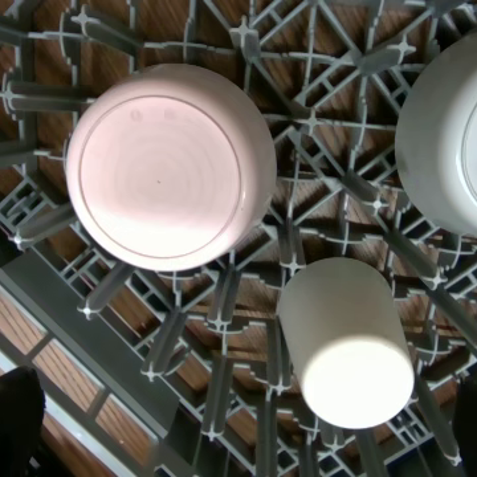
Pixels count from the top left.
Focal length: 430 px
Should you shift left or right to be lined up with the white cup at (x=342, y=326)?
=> Right
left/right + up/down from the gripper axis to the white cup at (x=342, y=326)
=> 4.7 cm right; 6.2 cm down
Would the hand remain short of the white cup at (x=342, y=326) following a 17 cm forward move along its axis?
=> No
